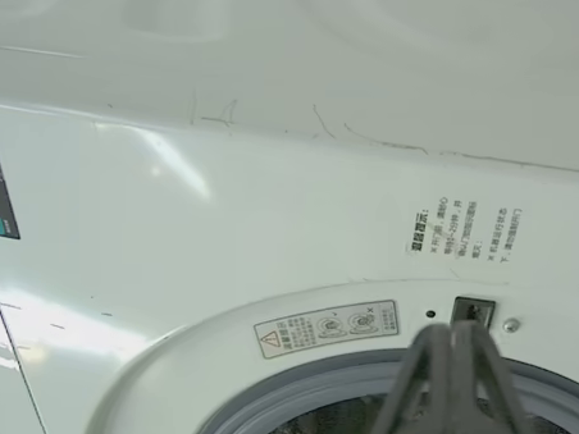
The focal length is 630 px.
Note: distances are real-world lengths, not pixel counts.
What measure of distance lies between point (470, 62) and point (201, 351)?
0.754ft

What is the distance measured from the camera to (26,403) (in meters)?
0.403

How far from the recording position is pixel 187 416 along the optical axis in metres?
0.409

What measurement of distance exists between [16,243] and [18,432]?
0.151 meters

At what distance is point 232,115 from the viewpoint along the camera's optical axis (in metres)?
0.286

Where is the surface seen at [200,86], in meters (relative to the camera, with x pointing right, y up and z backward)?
(-0.038, 0.058, -0.311)

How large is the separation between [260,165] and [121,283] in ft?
0.335

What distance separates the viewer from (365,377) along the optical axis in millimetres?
363

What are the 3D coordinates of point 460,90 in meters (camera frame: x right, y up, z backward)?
(0.088, 0.067, -0.328)

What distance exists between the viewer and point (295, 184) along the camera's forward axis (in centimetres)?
28.5

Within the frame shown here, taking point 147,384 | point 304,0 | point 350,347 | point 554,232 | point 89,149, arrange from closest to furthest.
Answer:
point 554,232 < point 89,149 < point 350,347 < point 147,384 < point 304,0

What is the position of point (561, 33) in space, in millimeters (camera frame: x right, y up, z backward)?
(198, 138, -452)

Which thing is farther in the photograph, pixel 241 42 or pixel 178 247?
pixel 241 42

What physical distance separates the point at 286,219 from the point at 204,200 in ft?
0.119

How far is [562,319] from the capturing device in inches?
12.39

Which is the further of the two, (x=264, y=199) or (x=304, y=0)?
(x=304, y=0)

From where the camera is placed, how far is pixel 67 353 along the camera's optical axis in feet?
1.217

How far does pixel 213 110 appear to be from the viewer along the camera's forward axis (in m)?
0.290

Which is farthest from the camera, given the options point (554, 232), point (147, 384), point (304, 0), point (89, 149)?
point (304, 0)

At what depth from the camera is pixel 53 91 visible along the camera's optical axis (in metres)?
0.301

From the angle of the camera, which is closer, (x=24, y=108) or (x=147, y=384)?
(x=24, y=108)

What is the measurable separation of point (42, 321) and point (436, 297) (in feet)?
0.675

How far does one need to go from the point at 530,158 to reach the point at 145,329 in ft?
0.702
